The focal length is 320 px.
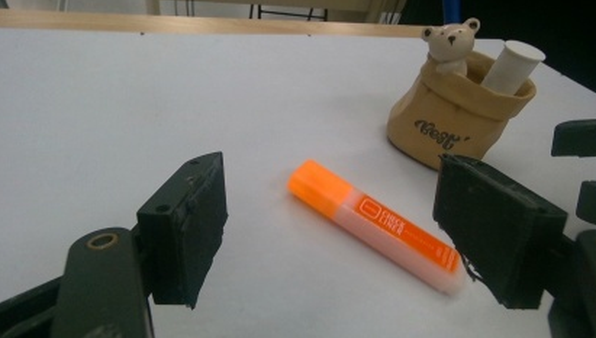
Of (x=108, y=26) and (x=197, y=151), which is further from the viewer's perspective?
(x=108, y=26)

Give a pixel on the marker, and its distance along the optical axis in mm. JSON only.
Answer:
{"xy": [376, 225], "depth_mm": 183}

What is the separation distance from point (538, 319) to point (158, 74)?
33.0 cm

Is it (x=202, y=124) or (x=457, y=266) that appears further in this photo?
(x=202, y=124)

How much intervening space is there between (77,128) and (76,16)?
24.9 cm

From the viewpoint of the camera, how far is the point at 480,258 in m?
0.080

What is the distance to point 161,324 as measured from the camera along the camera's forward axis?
140mm

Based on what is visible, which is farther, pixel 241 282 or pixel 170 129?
pixel 170 129

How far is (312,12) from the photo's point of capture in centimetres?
225.7

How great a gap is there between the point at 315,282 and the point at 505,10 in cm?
136.6

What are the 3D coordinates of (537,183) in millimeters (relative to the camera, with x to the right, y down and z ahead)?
(211, 13, 275)

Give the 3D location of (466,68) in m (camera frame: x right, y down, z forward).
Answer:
(0.117, -0.070, 0.217)

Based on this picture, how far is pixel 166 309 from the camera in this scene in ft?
0.474

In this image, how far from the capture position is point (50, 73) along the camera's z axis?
0.255 meters

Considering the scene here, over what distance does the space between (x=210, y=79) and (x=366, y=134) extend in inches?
5.99

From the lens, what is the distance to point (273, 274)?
167 mm

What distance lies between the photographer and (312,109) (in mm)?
289

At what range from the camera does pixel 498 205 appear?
74mm

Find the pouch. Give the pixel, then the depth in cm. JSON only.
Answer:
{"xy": [456, 118], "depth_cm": 22.3}
